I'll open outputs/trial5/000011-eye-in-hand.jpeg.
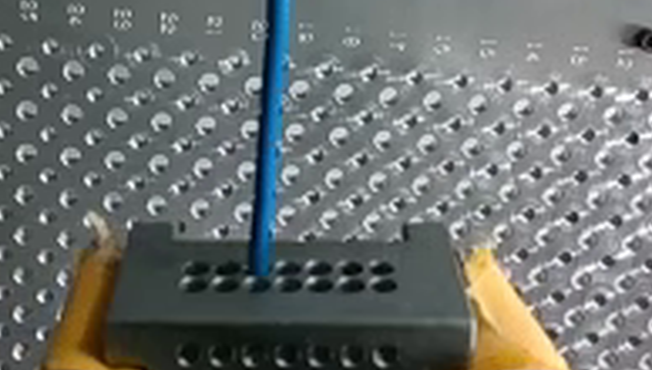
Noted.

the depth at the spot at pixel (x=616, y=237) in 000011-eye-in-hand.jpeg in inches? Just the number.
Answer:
18.8
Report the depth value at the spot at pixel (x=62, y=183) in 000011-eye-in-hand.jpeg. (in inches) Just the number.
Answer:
17.8
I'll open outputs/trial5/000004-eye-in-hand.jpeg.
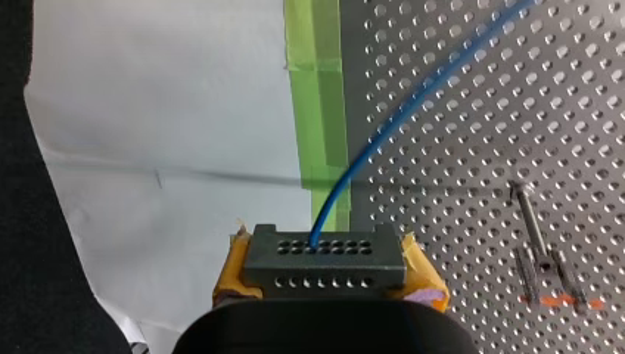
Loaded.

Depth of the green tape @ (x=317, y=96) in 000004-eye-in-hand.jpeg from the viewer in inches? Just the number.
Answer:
16.2
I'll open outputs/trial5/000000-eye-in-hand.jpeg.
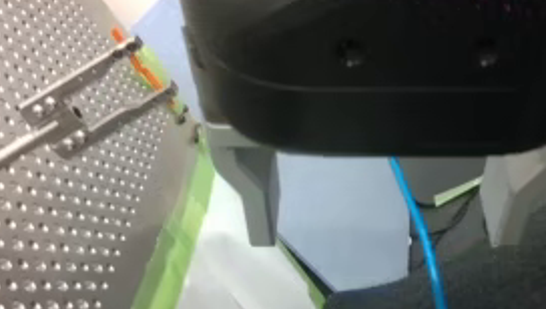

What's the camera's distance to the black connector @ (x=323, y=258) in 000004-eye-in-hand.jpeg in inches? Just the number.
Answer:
4.5
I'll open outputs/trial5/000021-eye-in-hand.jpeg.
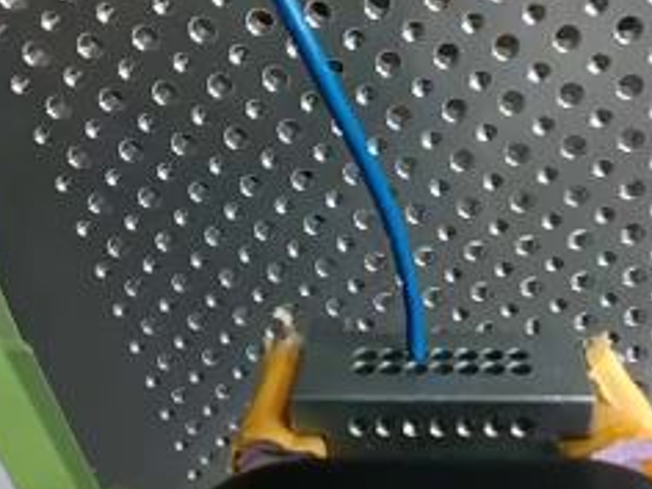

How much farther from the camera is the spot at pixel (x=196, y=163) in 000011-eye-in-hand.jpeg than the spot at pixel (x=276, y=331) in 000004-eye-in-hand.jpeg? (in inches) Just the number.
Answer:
14.8
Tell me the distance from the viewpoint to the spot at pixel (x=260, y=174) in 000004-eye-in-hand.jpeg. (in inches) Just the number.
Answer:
18.2
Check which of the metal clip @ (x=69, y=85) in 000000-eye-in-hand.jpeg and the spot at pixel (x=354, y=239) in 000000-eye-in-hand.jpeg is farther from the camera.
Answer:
spot at pixel (x=354, y=239) in 000000-eye-in-hand.jpeg
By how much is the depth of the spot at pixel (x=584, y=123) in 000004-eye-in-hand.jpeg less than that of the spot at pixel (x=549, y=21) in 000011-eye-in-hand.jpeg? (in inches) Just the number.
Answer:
3.2
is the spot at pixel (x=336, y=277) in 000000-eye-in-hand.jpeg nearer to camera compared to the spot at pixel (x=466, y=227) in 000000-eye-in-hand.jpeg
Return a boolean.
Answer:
True
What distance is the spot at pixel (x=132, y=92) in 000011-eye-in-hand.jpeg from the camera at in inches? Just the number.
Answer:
17.3
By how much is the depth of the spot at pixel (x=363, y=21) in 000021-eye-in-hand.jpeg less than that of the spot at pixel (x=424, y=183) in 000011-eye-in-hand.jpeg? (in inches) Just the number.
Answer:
7.3
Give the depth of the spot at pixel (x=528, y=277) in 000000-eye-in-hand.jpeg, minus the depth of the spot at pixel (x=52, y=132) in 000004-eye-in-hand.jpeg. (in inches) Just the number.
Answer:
8.0
